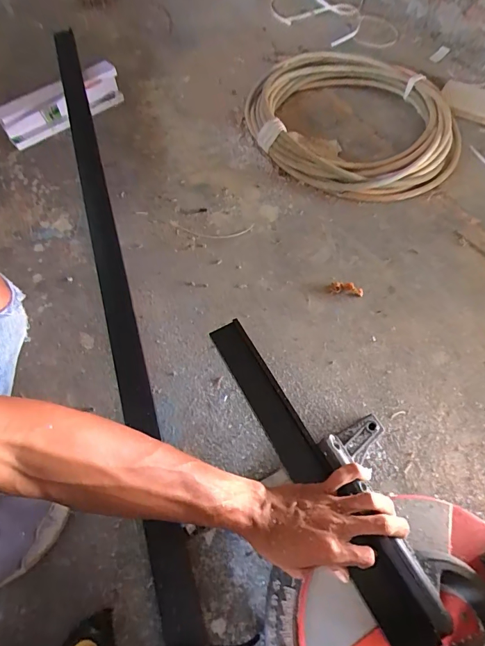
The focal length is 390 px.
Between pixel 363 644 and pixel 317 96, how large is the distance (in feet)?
3.320

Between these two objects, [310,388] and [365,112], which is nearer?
[310,388]

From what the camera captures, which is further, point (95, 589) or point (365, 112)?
point (365, 112)

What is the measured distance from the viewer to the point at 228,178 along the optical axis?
82.5 centimetres

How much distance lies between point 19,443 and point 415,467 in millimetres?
496

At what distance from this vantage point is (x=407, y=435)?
57.1cm

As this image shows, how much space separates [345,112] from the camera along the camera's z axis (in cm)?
94.0

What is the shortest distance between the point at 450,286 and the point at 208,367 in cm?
43.6

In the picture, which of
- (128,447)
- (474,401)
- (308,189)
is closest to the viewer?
(128,447)

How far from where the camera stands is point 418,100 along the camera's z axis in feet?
2.836

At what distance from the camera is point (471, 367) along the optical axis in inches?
24.34

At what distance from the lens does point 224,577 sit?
19.34 inches

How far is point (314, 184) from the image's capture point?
0.792m

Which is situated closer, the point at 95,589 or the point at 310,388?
the point at 95,589

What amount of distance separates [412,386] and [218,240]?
42.6 cm

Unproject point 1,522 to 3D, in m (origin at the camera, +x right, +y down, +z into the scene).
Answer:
(-0.292, 0.241, 0.479)

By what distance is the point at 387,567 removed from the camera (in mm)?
465

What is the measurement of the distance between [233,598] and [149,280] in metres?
0.492

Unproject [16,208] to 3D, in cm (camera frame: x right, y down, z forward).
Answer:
(-45.0, -22.8, 78.7)

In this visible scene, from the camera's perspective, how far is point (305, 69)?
879 mm

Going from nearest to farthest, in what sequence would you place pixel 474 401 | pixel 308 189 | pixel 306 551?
pixel 306 551 → pixel 474 401 → pixel 308 189

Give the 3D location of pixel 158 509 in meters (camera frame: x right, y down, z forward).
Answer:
(-0.075, 0.168, 0.356)

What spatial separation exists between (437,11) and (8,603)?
145.1 cm
